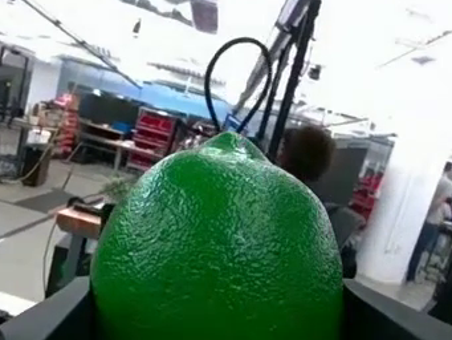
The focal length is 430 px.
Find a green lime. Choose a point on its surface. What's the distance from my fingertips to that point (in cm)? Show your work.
Where the fingertips would meet: at (225, 300), depth: about 11.0 cm
Green lime: at (215, 302), depth: about 8.3 cm
Forward = object depth - fingertip depth = 8.3 - 11.0 = -2.7 cm
Right of the fingertips: about -0.4 cm
Down from the fingertips: about -0.4 cm
Total distance = sqrt(forward^2 + right^2 + down^2) = sqrt((-2.7)^2 + (-0.4)^2 + (-0.4)^2) = 2.8 cm
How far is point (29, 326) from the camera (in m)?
0.08
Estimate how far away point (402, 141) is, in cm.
482.4
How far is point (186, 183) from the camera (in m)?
0.09
